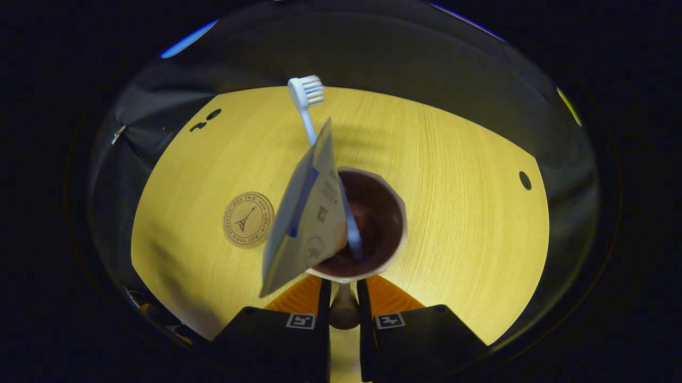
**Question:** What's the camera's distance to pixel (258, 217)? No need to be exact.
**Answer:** 9 in

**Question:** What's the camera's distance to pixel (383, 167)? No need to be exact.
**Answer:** 10 in

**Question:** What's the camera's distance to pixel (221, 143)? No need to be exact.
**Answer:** 11 in

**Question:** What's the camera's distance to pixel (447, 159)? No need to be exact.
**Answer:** 10 in

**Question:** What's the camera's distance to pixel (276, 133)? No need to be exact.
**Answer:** 11 in

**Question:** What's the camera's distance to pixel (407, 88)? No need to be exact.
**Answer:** 11 in

